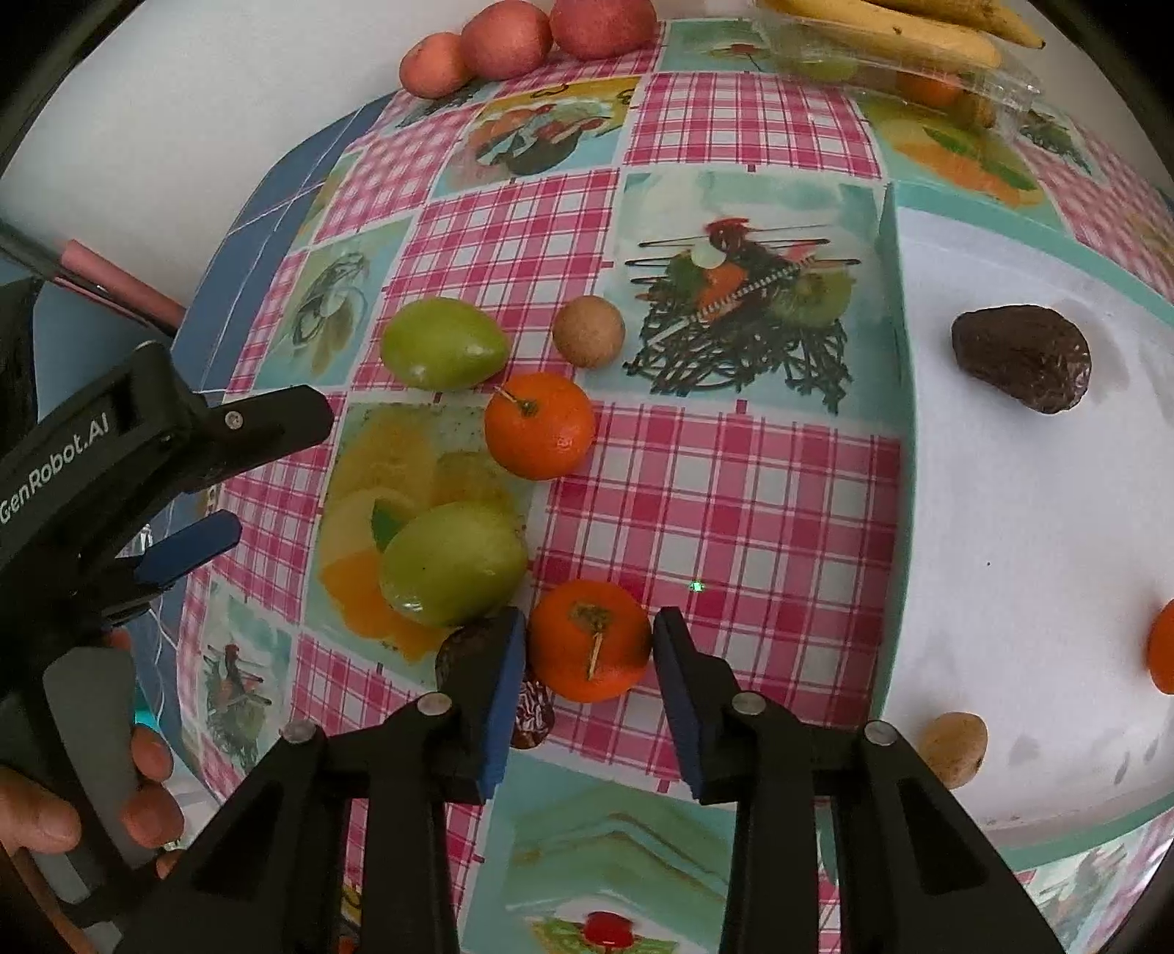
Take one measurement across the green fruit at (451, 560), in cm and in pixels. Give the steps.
Real size ≈ 3.7 cm
Edge pixels: (428, 509), (477, 616)
Size in pixels = √((477 - 428)² + (616 - 509)²) = 118 px
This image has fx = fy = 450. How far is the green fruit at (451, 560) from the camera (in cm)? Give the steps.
Distance = focal length · real size / size in pixels = 450 · 3.7 / 118 = 14.1 cm
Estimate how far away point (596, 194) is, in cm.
17.7
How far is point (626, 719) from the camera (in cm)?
13.7
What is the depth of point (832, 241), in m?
0.14
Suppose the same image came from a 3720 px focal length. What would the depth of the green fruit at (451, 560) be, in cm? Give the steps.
Distance = focal length · real size / size in pixels = 3720 · 3.7 / 118 = 116.6 cm
